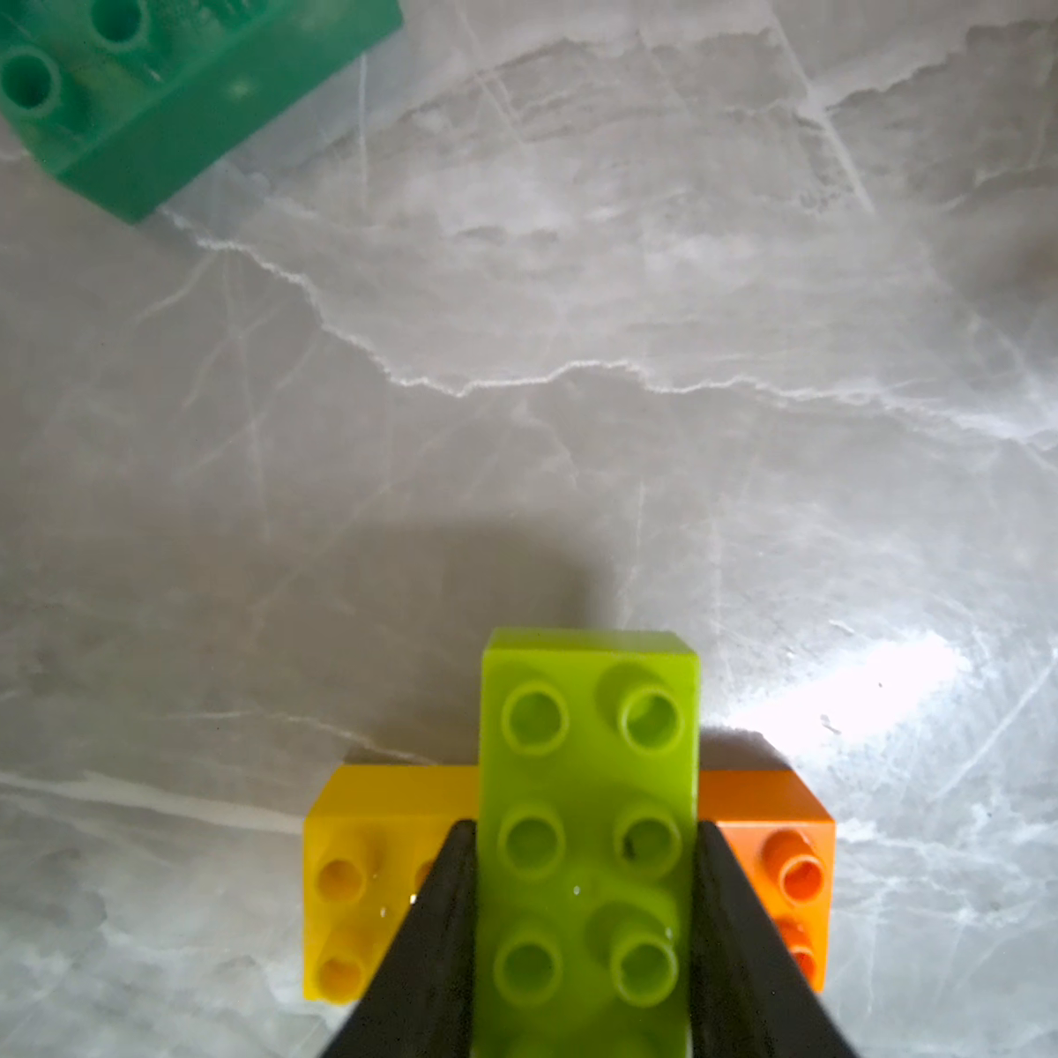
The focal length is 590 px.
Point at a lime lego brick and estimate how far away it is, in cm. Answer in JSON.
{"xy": [587, 699], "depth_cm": 8.3}
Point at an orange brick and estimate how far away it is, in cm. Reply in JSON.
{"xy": [775, 821], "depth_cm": 10.9}
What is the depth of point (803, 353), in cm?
12.1
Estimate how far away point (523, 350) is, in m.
0.12
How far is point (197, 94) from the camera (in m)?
0.10
